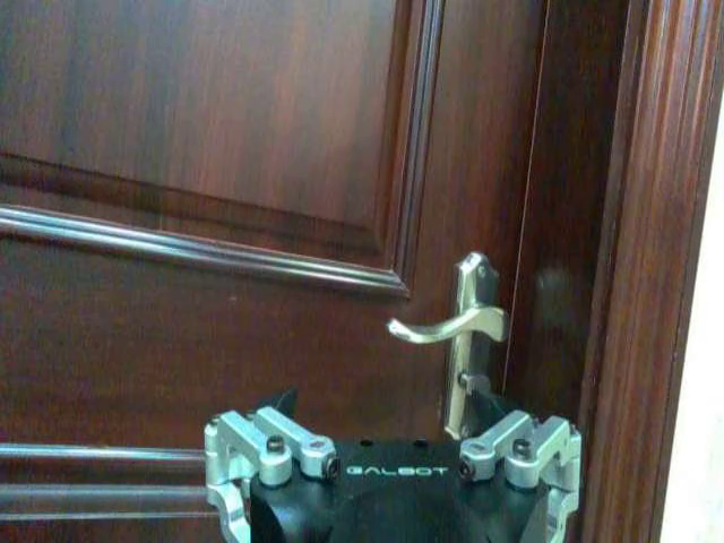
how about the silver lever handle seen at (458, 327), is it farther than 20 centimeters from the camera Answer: yes
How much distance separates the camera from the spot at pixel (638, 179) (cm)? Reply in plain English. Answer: 28.2 centimeters from the camera.
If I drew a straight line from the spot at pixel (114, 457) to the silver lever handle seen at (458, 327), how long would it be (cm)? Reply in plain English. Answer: I get 30.0 centimeters.
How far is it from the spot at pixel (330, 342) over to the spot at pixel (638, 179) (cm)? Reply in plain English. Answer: Around 27.0 centimeters, point to point.
